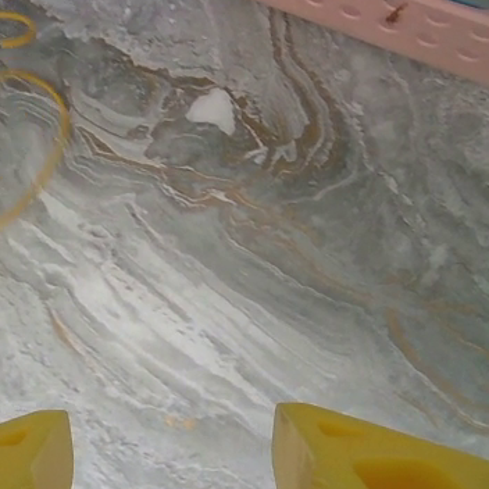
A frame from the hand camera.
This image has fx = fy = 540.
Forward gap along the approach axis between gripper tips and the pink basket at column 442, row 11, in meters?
0.114 m
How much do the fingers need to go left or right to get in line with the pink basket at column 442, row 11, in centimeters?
8.7 cm to the right
